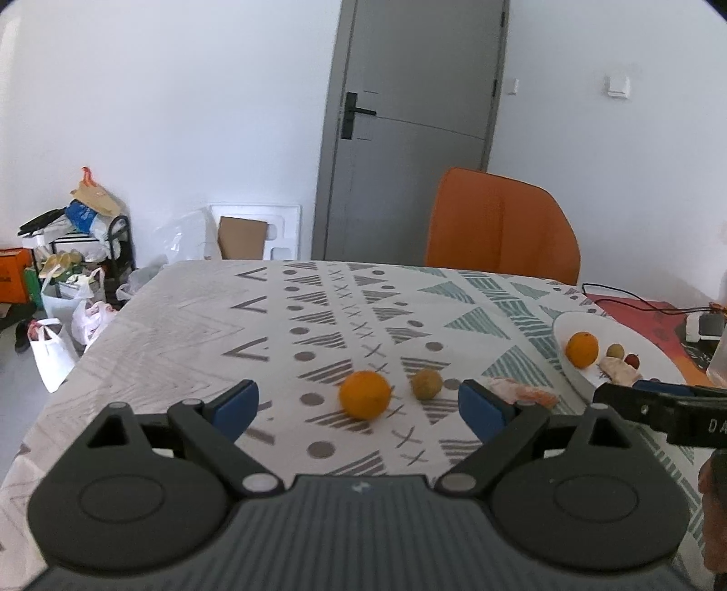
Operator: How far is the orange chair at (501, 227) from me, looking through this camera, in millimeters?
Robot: 810
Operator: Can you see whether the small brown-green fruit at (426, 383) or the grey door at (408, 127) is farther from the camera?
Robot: grey door
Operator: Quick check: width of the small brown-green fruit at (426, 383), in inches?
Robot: 1.0
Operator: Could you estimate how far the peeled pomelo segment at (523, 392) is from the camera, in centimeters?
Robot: 26.3
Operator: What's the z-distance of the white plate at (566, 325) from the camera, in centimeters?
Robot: 35.2
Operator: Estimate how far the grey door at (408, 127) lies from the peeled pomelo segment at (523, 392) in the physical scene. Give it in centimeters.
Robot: 155.7
